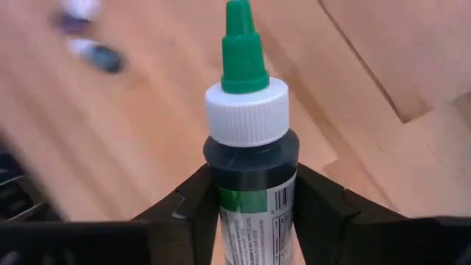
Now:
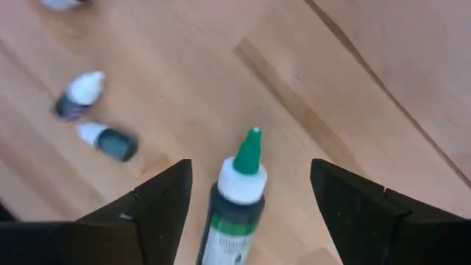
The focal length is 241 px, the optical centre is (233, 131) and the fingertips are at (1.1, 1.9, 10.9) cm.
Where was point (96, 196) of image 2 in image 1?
[82, 117]
